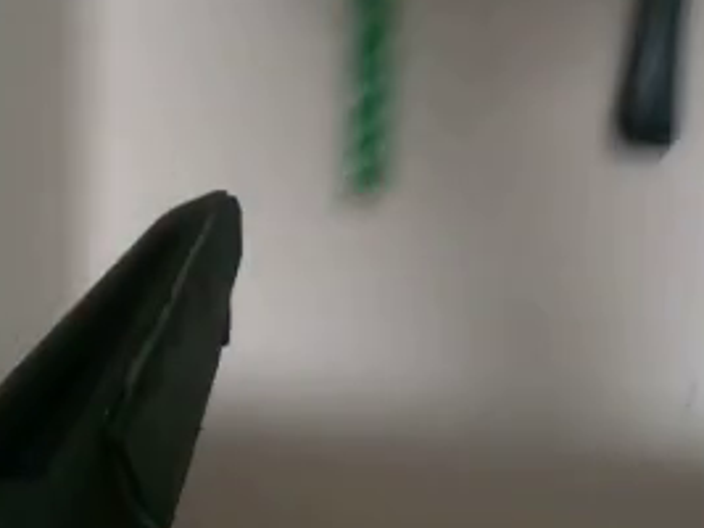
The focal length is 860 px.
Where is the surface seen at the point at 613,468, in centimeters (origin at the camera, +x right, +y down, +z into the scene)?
(9.3, 7.3, 29.8)

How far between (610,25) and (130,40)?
0.165 m

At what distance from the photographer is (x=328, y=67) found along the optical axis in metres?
0.304

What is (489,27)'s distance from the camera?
0.955 feet

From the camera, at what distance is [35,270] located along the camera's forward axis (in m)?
0.295

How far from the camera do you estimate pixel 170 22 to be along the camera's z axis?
311 mm

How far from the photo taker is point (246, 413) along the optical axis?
0.322 meters

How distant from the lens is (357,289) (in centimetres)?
31.0

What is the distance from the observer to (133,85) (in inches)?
12.38

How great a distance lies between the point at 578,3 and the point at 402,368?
0.463 ft

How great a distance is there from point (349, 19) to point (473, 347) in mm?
122

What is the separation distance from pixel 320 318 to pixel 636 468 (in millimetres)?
125

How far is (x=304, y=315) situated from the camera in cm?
31.5

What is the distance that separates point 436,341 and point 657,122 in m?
0.108

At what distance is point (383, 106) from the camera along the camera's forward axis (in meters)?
0.301

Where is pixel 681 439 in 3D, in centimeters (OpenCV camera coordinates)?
(11.6, 6.2, 29.1)

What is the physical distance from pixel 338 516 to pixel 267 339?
0.069 m

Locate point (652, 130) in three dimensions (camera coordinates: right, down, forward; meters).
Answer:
(0.101, -0.045, 0.277)
